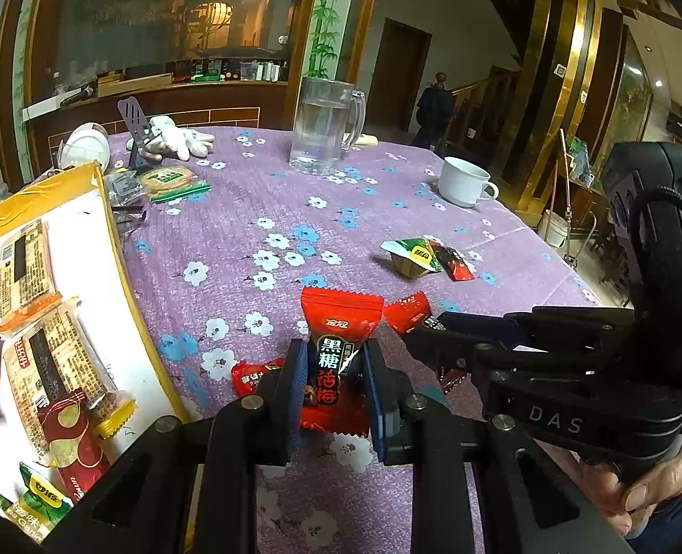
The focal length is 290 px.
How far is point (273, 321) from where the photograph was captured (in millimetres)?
200

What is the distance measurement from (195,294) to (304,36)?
45.94 inches

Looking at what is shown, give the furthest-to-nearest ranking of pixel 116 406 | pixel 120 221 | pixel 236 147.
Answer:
pixel 236 147 → pixel 120 221 → pixel 116 406

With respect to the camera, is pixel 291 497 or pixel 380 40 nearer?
pixel 291 497

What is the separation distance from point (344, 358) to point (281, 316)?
0.10m

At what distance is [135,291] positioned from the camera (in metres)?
0.17

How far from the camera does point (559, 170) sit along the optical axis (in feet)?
5.28

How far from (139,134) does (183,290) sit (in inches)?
11.21

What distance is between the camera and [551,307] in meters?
0.15

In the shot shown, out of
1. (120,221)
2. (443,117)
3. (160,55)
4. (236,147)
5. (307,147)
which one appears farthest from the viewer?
(443,117)

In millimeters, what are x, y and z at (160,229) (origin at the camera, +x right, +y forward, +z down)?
(-182, 248, -48)

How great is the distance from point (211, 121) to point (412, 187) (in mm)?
900

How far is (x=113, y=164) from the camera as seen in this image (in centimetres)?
35.0

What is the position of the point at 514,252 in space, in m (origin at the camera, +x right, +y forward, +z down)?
(0.252, 0.364, -0.034)

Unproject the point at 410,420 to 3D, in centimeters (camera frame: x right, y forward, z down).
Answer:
(2.0, 7.4, 4.1)

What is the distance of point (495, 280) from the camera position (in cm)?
29.8

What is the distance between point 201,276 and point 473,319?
0.658 ft

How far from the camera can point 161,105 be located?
77.7 centimetres

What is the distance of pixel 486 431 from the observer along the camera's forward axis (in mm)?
66

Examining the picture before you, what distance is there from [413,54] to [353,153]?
187.28 inches

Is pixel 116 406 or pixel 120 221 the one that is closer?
pixel 116 406

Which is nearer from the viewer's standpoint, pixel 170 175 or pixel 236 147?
pixel 170 175

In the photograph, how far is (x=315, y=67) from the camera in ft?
3.48
